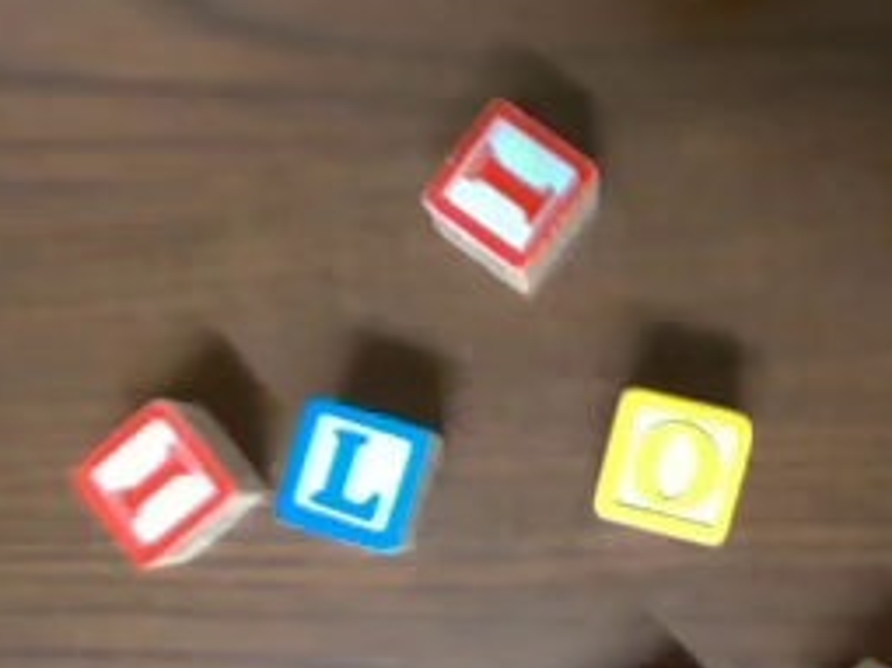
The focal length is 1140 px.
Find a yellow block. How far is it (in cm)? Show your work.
Pixel: (676, 456)
Edges: (606, 450), (739, 483)
Apparent span = sqrt((739 - 606)**2 + (483 - 450)**2) = 137 px
Real span ~ 3.0 cm
Distance from the camera = focal length * real span / apparent span = 1140 * 3.0 / 137 = 25.0 cm
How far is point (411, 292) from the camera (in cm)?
29.2
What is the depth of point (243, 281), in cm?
29.8
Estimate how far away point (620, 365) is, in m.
0.285
